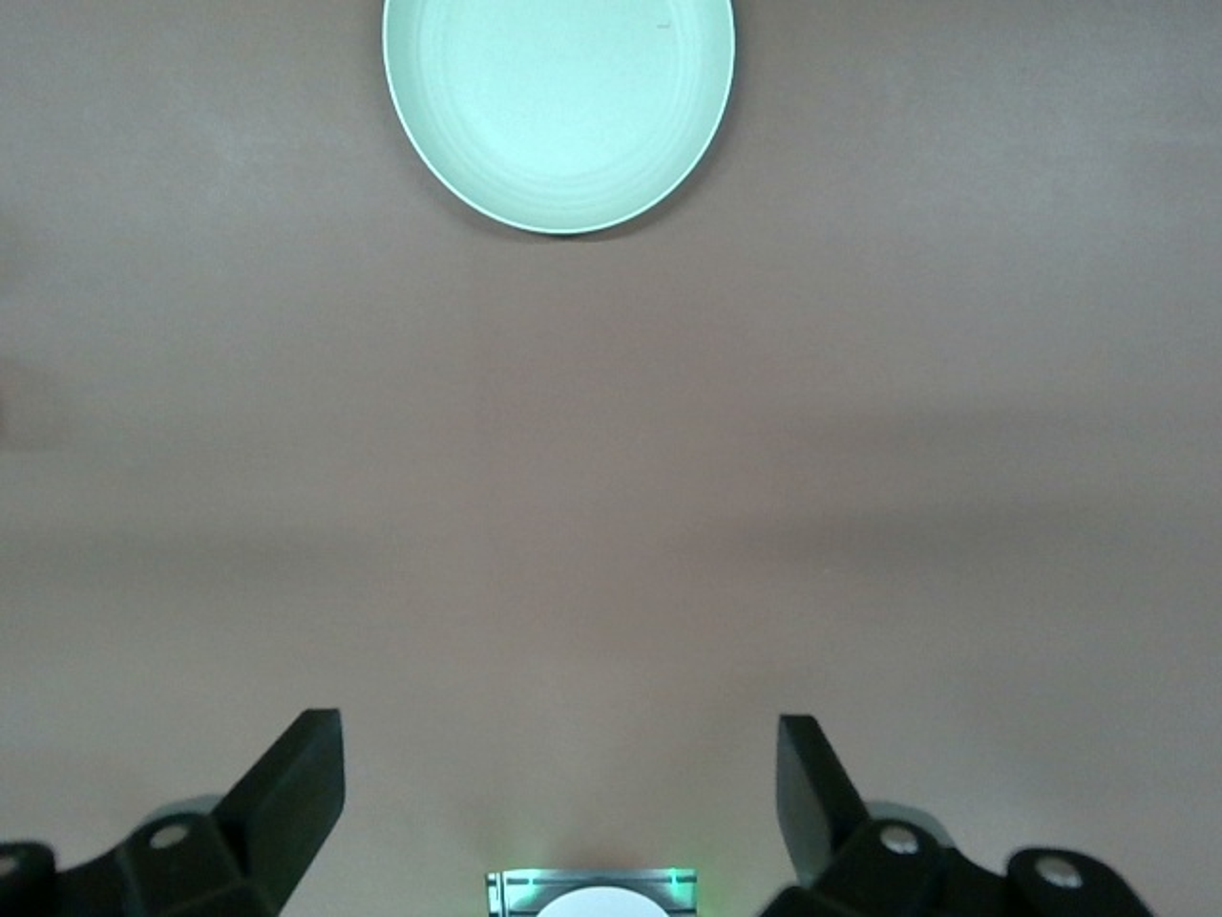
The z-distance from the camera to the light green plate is 19.8 inches.
